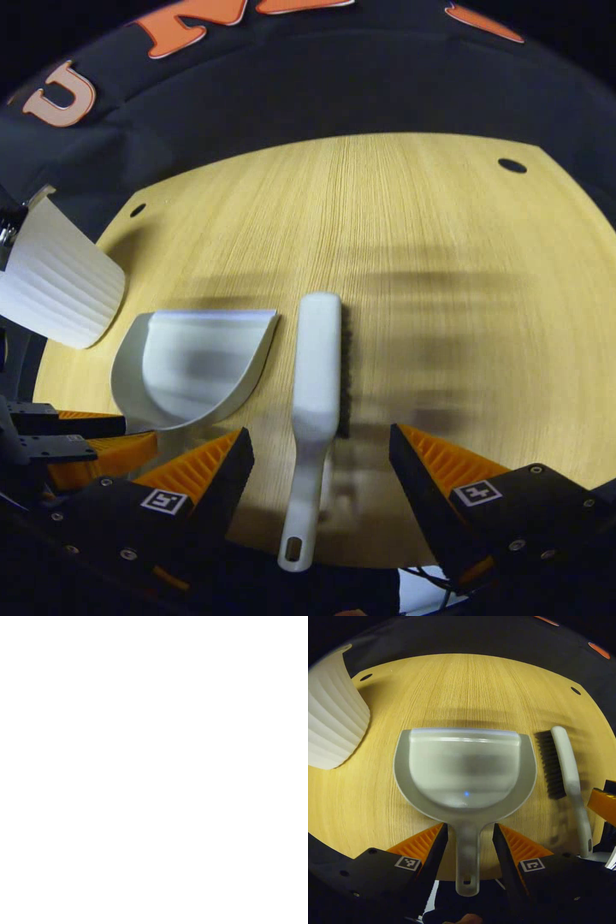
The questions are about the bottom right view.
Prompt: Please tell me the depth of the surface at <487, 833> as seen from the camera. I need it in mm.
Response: 153 millimetres

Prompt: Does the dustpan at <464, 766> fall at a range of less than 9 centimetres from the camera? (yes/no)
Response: no

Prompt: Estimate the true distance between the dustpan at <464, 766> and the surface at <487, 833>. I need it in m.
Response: 0.101 metres

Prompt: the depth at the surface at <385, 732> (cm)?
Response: 18.8 centimetres

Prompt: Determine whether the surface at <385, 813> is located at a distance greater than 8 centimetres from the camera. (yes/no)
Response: yes

